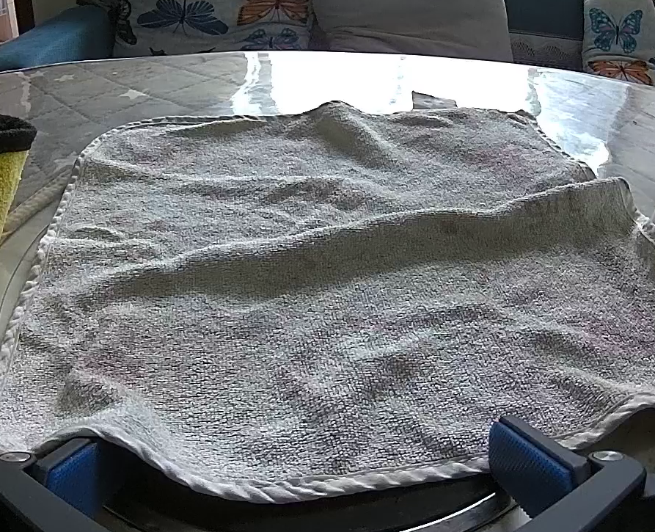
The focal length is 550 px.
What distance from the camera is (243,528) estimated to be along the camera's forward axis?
5.07 inches

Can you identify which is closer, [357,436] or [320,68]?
[357,436]

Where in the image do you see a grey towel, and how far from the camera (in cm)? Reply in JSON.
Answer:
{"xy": [357, 288], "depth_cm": 20.8}

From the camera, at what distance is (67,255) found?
21.9 centimetres

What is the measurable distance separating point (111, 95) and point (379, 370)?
33.2 centimetres

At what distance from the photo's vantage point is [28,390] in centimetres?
16.0

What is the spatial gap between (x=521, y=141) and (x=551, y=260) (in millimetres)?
117

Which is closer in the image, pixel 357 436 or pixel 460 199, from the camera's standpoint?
pixel 357 436

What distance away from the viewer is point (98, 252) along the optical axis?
22.3 cm

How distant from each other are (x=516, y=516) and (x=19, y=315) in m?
0.186

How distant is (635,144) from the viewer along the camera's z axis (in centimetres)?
34.8

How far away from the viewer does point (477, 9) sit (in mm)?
1448

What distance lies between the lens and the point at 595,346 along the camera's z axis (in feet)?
0.595

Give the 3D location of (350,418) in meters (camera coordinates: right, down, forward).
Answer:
(0.007, 0.045, 0.157)

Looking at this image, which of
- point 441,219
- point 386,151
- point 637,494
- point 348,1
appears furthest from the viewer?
point 348,1

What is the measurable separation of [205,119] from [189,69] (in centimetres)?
13.6

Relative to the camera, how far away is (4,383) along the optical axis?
6.32 inches

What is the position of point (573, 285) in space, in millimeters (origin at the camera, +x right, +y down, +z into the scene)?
(102, 7, 213)
